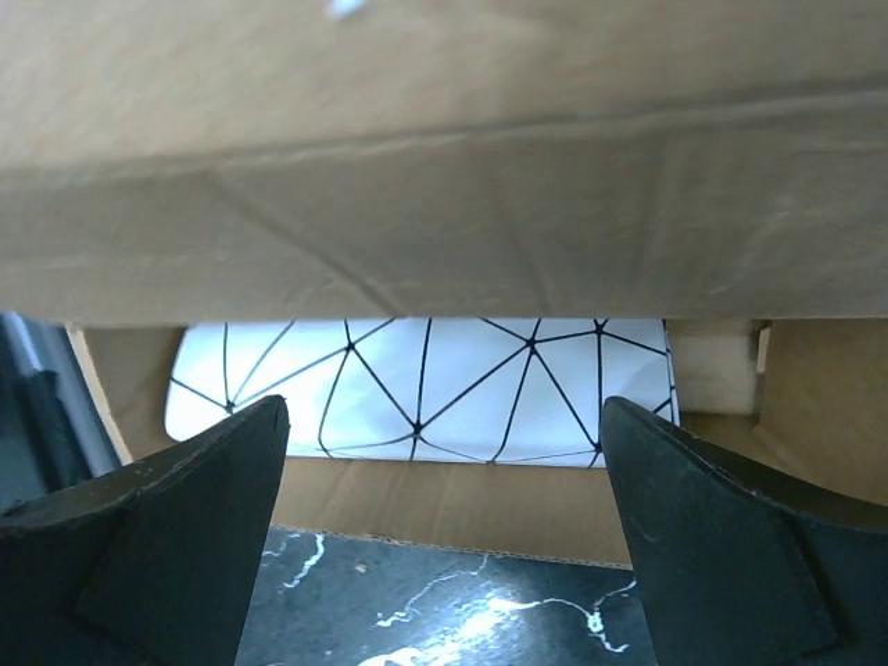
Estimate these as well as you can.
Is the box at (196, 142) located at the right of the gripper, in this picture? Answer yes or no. no
